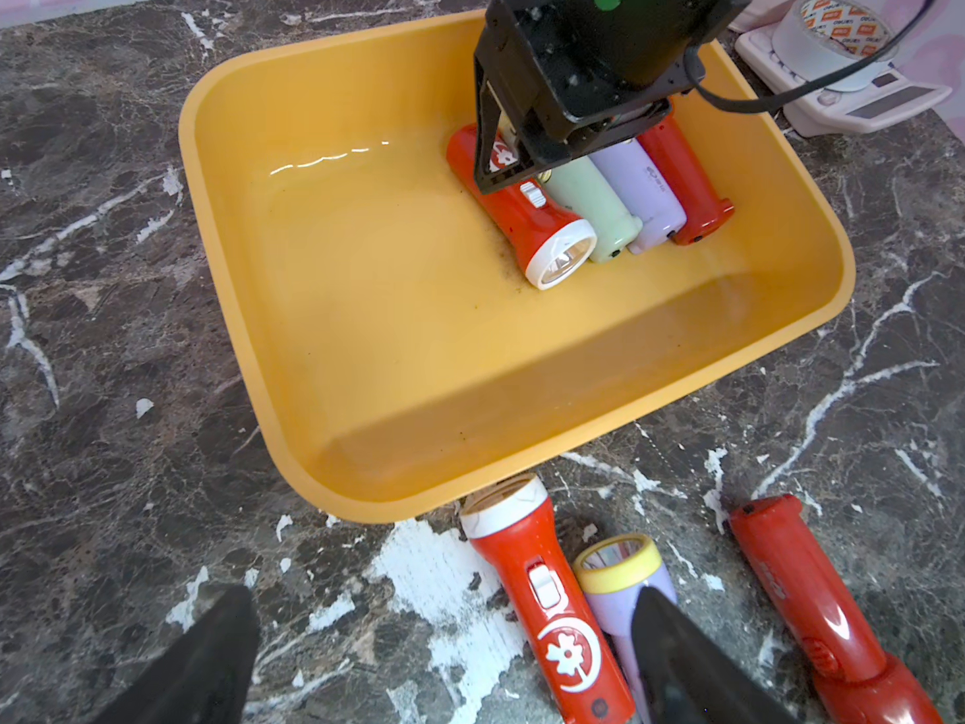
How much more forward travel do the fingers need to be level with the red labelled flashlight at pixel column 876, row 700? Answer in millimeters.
roughly 64 mm

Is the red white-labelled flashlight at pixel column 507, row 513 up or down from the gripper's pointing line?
down

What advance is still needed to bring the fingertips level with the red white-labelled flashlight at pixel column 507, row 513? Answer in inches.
roughly 4 in

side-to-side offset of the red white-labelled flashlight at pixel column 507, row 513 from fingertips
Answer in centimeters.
3 cm right

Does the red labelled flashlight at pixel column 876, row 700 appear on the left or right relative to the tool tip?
right

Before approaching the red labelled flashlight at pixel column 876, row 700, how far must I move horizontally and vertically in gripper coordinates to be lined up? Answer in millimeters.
219 mm right, 160 mm down

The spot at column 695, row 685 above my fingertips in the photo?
no

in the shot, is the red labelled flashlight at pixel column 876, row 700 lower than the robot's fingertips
yes

